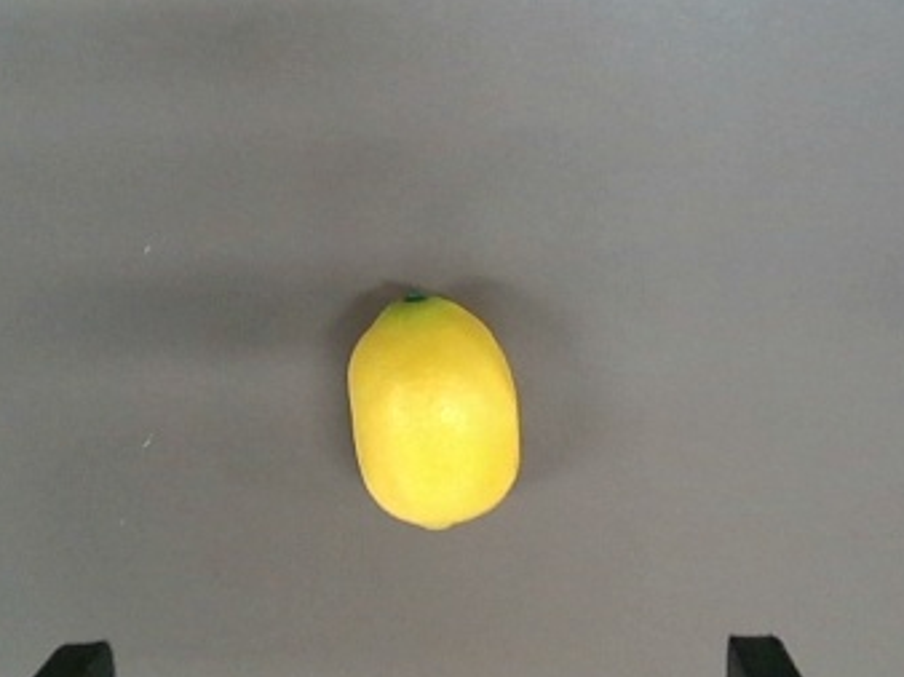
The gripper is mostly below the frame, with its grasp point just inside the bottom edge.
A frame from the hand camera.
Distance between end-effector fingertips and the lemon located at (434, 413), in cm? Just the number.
19.8
